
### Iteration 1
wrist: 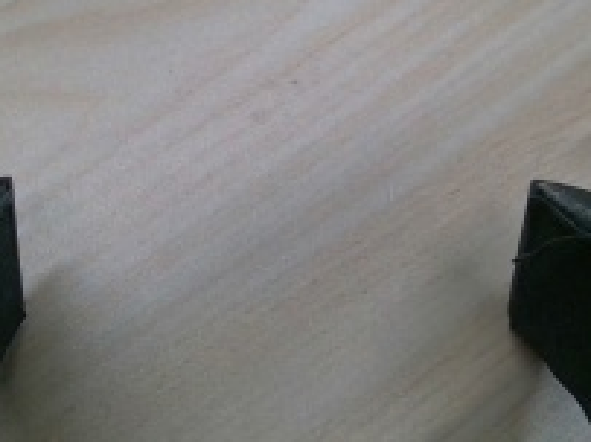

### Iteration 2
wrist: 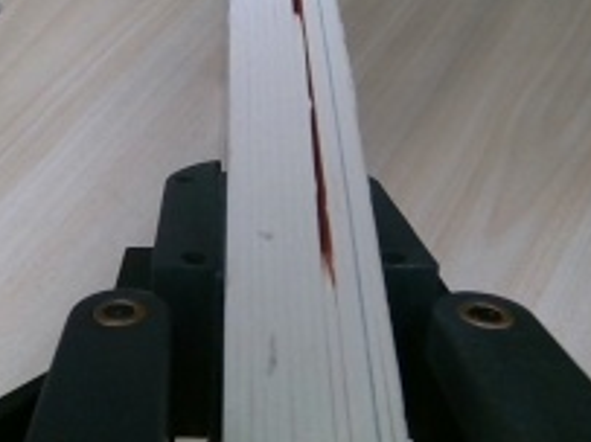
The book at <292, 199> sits eighty-two millimetres from the camera.
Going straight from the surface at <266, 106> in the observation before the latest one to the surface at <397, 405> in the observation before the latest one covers fifty-eight millimetres.
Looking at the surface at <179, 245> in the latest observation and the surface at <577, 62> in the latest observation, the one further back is the surface at <577, 62> in the latest observation.
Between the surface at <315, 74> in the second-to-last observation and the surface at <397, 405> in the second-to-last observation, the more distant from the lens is the surface at <315, 74> in the second-to-last observation.
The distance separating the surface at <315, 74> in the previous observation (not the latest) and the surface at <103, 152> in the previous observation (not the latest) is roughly forty-four millimetres.
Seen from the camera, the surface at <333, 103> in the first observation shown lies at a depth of one hundred twenty-two millimetres.
